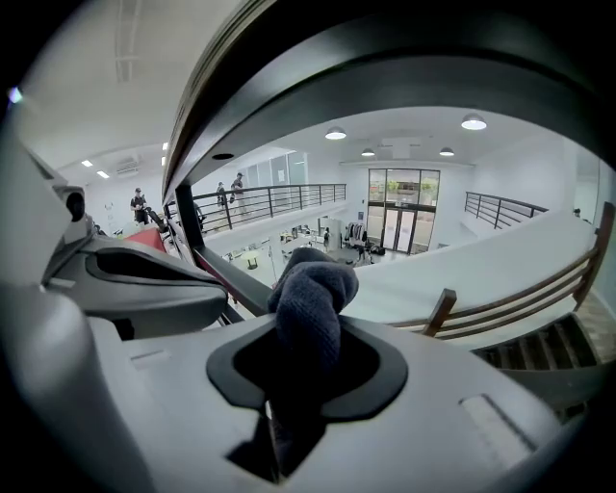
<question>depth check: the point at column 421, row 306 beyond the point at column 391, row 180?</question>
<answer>No</answer>
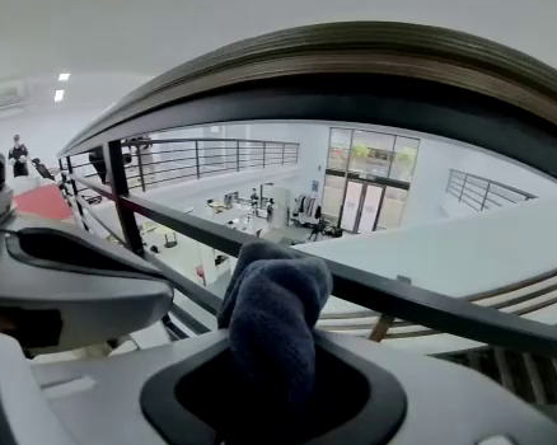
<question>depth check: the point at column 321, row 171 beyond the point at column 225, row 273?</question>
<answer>Yes</answer>
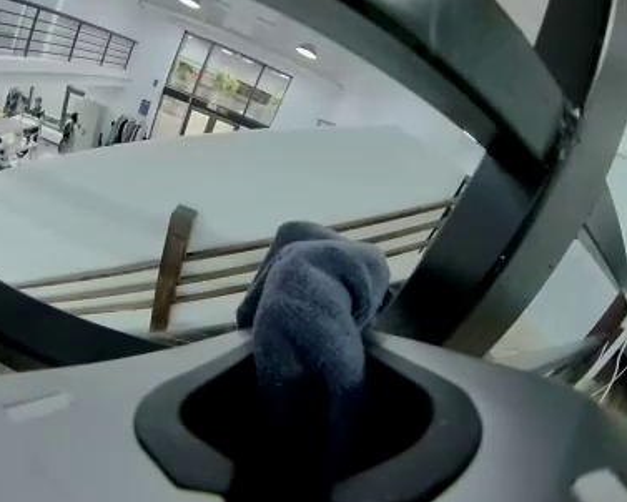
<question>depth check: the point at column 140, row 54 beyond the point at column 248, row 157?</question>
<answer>Yes</answer>
